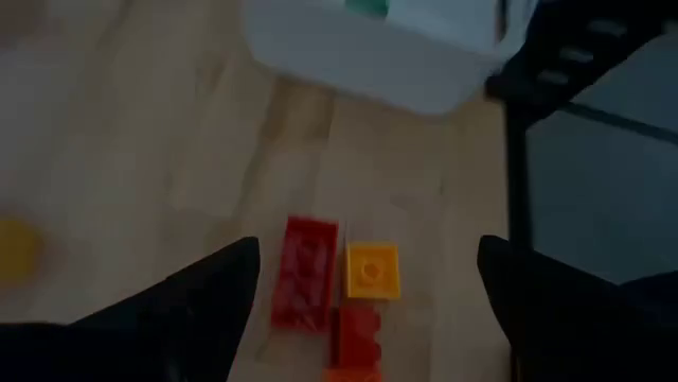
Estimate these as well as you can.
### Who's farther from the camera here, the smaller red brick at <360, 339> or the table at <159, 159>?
the table

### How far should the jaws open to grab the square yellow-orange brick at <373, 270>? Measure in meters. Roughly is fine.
around 0.03 meters

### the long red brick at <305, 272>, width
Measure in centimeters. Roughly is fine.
around 3 centimeters

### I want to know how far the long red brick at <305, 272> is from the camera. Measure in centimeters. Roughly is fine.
around 20 centimeters

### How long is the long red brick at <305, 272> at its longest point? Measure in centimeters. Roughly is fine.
around 6 centimeters

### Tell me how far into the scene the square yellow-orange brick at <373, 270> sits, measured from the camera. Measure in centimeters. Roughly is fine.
around 21 centimeters

